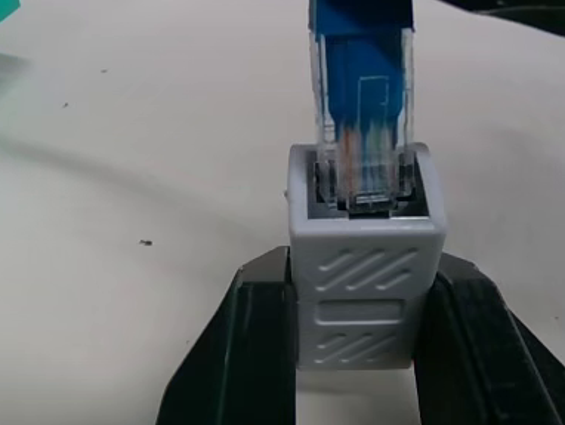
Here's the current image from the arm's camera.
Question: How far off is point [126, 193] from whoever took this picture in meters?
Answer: 0.157 m.

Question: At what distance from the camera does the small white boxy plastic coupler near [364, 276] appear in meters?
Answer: 0.080 m.

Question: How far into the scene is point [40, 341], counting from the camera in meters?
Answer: 0.115 m.

